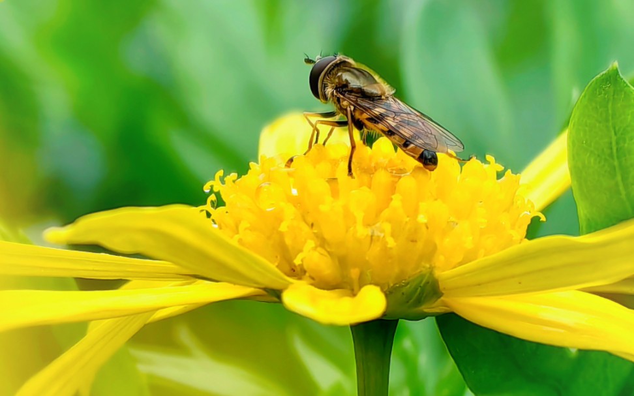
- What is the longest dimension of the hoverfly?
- 0.011 m
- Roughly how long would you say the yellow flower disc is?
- 0.017 m
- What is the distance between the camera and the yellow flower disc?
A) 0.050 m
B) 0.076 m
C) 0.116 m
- A
